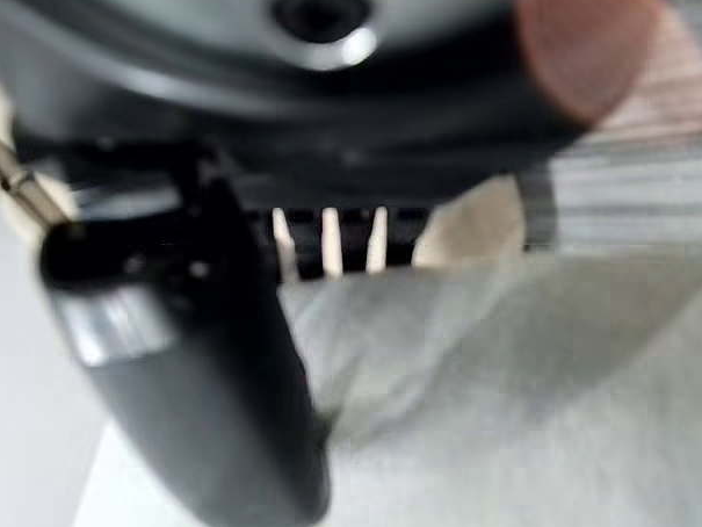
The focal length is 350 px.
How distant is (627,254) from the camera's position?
0.353 ft

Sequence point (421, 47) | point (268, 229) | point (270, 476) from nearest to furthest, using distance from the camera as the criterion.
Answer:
1. point (421, 47)
2. point (270, 476)
3. point (268, 229)

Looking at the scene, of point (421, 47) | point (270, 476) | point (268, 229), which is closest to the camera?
point (421, 47)

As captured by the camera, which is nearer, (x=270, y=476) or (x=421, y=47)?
(x=421, y=47)

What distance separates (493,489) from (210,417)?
7.3 cm

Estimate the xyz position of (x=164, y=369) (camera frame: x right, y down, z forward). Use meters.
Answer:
(-0.035, 0.020, 0.065)

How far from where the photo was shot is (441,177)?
2.55 inches

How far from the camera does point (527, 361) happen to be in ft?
0.328

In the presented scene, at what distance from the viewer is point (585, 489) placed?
0.270ft

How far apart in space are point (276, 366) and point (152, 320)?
29 millimetres

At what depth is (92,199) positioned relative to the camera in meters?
0.062

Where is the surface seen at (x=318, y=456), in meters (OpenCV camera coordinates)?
(-0.009, 0.055, 0.097)

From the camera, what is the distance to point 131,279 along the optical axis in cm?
6.1

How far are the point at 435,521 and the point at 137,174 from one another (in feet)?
0.346

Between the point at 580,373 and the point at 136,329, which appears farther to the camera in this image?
the point at 580,373

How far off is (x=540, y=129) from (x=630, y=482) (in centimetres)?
8.4

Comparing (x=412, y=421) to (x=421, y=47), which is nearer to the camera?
(x=421, y=47)

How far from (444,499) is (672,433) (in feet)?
0.186

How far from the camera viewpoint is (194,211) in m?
0.064

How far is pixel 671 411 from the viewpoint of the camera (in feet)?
0.271

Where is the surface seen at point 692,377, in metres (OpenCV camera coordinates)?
(0.083, 0.028, 0.084)

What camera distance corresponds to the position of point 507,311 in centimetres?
11.0

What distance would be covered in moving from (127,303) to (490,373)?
0.094 meters
